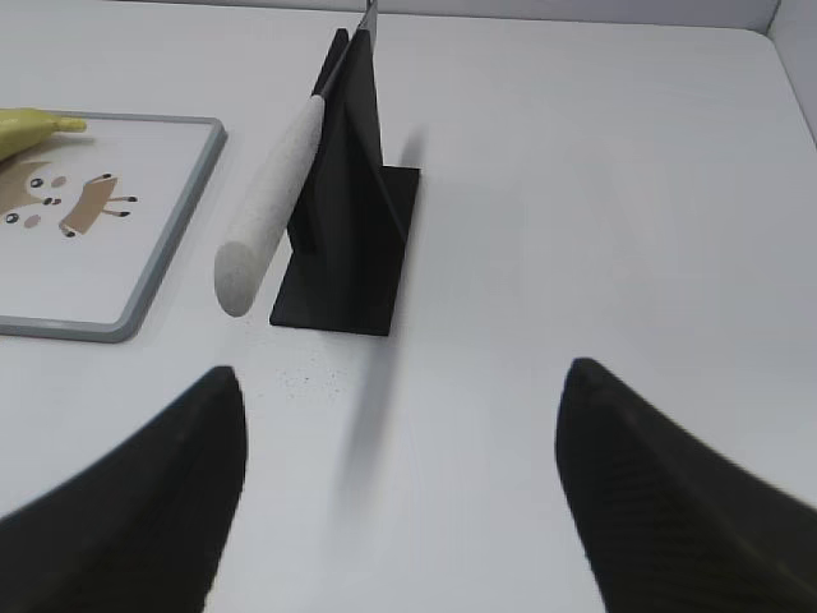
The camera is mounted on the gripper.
The camera's distance to the board at 97,203 comes out to 19 in.
The camera's distance to the handle at 245,254 comes out to 10 in.
The camera's distance to the black stand at 350,222 comes out to 15 in.
